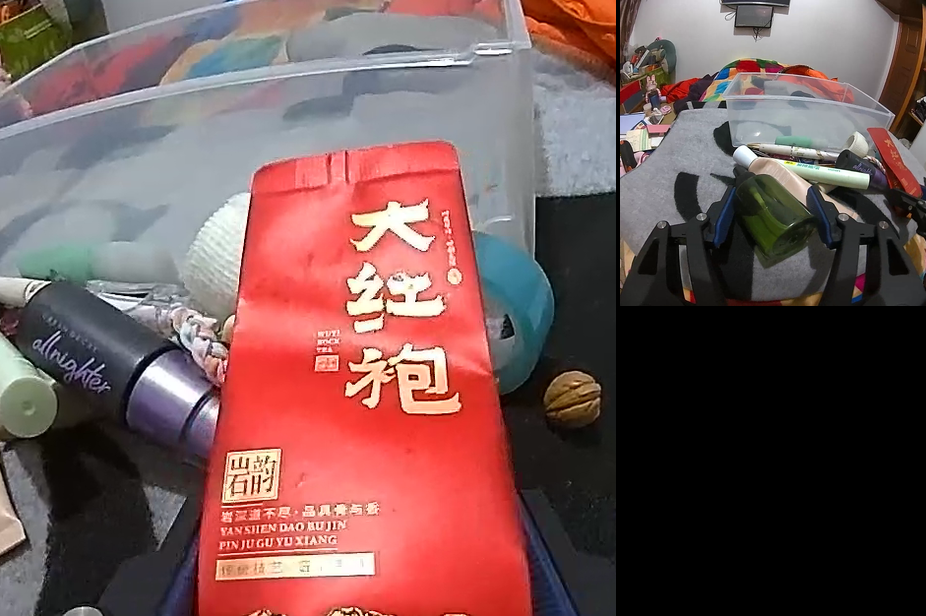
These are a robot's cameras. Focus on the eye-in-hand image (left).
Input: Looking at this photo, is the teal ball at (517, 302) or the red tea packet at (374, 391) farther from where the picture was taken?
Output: The more distant is the teal ball.
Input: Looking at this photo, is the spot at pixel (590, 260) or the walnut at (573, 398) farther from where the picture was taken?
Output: The more distant is the spot at pixel (590, 260).
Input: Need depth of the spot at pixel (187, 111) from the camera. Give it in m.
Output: It's about 0.172 metres away.
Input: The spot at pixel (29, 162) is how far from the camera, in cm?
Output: Its depth is about 20.1 centimetres.
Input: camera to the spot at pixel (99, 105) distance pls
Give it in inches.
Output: I'd estimate 7.1 inches.
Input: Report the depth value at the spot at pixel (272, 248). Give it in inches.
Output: Close to 5.6 inches.
